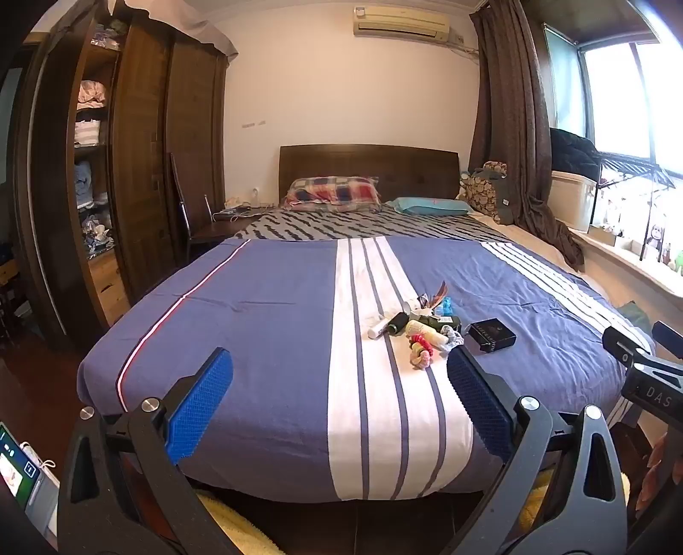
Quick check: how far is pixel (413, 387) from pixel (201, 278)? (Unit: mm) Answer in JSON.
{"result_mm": 659}
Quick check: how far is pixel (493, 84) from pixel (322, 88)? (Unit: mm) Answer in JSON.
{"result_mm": 1418}
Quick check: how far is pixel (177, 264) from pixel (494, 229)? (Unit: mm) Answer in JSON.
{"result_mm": 2105}
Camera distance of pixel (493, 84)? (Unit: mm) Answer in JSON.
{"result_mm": 1420}
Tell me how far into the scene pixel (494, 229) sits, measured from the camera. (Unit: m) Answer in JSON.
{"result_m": 1.412}
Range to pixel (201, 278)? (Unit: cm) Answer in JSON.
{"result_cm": 71.1}
